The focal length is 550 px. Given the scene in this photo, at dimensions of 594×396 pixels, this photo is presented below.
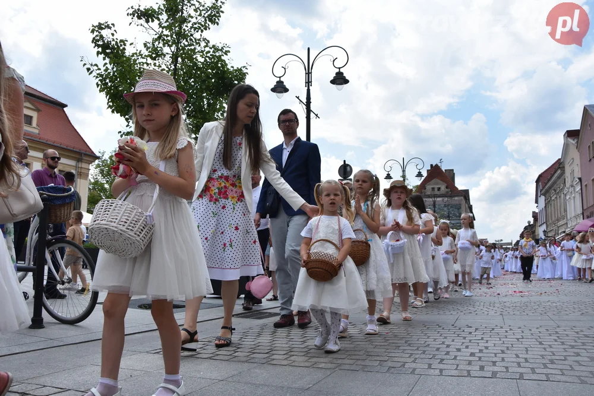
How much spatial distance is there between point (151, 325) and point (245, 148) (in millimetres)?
2189

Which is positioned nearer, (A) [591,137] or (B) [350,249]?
(B) [350,249]

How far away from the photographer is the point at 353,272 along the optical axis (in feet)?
16.4

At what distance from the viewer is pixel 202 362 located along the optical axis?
4070mm

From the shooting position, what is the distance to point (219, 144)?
4.96 metres

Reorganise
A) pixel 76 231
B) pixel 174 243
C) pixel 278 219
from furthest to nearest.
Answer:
1. pixel 76 231
2. pixel 278 219
3. pixel 174 243

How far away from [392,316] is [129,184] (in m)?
5.29

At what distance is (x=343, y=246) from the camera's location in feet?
16.3

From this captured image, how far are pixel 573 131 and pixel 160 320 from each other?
5887 centimetres

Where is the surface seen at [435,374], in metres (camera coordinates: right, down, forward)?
(0.91, 1.17, 3.64)

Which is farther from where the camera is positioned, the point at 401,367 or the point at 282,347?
the point at 282,347

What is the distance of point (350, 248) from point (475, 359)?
1.45 metres

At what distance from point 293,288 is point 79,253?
2.39 metres

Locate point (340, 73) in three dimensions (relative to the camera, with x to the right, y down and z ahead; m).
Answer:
(1.27, -3.63, 16.06)

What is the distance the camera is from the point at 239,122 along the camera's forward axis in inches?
200

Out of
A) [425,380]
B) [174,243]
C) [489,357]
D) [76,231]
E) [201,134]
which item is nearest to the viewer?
[174,243]

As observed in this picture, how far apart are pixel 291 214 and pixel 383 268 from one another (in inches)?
46.8

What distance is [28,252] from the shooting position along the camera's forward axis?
5832 millimetres

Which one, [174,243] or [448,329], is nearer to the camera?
[174,243]

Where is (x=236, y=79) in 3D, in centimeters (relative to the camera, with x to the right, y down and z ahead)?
(-156, -303, 1418)

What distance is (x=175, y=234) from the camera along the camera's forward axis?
2.97m

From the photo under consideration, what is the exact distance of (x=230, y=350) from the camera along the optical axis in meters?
4.56

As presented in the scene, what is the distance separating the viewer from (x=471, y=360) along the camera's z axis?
163 inches
